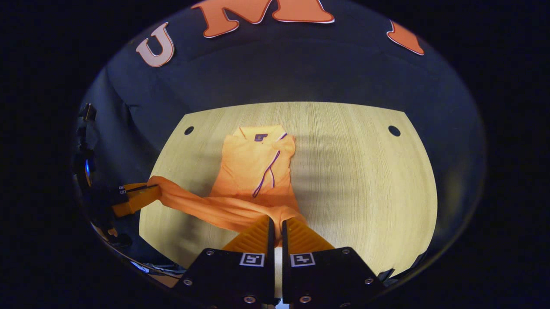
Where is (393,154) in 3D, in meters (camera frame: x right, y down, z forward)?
(0.367, -0.005, 0.318)

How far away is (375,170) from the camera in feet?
1.006

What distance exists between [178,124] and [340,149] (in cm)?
76.3

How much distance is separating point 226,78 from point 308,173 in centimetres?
46.6

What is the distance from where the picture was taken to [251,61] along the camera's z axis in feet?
1.135

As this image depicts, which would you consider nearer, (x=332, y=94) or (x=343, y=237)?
(x=343, y=237)

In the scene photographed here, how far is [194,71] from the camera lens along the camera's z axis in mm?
373

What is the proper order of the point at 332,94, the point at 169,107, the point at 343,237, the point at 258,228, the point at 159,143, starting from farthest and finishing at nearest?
1. the point at 159,143
2. the point at 169,107
3. the point at 332,94
4. the point at 343,237
5. the point at 258,228

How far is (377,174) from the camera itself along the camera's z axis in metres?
0.298

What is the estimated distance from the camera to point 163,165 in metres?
0.452

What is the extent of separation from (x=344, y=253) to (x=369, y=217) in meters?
0.270

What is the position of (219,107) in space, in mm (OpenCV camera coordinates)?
(-262, -254, 601)

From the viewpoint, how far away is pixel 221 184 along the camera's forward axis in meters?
0.353

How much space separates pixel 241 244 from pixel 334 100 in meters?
0.568

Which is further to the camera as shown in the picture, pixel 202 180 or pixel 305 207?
pixel 202 180

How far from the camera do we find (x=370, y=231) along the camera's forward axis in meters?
0.217

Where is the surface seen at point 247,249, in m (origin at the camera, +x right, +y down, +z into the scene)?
(-0.020, 0.080, 0.081)

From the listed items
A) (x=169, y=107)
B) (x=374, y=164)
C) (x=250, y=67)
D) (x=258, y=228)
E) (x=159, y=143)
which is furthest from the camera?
(x=159, y=143)

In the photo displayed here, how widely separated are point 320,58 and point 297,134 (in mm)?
288

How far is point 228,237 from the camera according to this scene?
10.52 inches

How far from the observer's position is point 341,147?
0.371 m

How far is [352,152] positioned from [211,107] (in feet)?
2.060

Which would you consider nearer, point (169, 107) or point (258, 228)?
point (258, 228)
